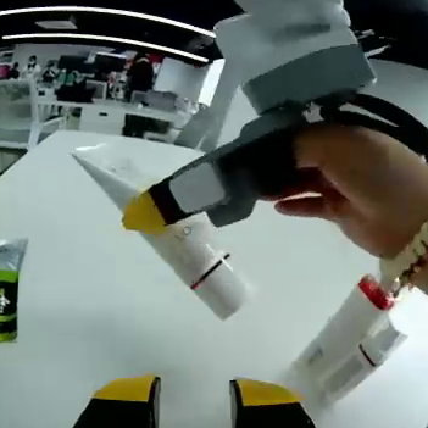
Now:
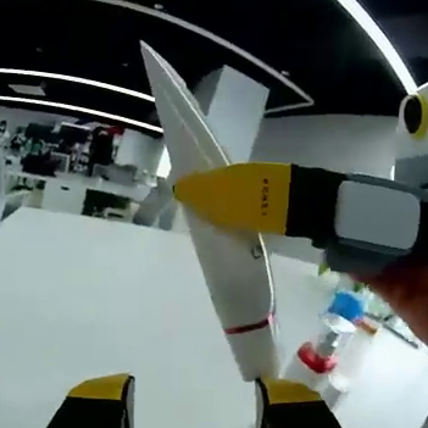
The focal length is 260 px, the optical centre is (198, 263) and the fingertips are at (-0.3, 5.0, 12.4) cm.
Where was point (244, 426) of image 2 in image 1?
[288, 361]
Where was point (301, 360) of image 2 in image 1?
[363, 292]
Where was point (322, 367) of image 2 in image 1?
[383, 303]
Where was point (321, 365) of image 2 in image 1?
[382, 300]
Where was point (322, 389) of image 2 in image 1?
[375, 333]
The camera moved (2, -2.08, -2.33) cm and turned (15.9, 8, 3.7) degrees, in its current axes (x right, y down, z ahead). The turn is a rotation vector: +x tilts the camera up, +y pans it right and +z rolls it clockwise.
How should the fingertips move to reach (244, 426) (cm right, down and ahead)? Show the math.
Same point in image 1: (288, 361)
Lens distortion: large, but it has little effect on this depth
Without the rotation = (288, 361) rotated by (-15.9, -8, -3.7) degrees = (269, 443)
Shift in x = 269 - 244 = 25 px
Pixels from centre = 269 - 198 = 71 px
Depth = (focal length * move right - pixels from centre * move ahead) / shift = (260 * 2 - 71 * (-2.33)) / 25 = (520 - (-165.43)) / 25 = 685.43 / 25 = 27.4 cm
Right of the camera: about 5.7 cm
Down from the camera: about 20.2 cm
Offset = (right, down, depth) - fingertips = (5.7, 20.2, 27.4) - (-0.3, 5.0, 12.4) = (6.0, 15.2, 15.0) cm
Would the fingertips close on that exact spot? no
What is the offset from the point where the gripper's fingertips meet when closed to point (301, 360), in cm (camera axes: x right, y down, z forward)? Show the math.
Same point in image 1: (363, 292)
Lens distortion: too large to triangulate
Depth by eye: about 22.2 cm
Right of the camera: about 9.9 cm
Down from the camera: about 9.2 cm
Offset = (right, down, depth) - fingertips = (9.9, 9.2, 22.2) - (-0.3, 5.0, 12.4) = (10.2, 4.2, 9.8) cm
Would the fingertips close on that exact spot? no
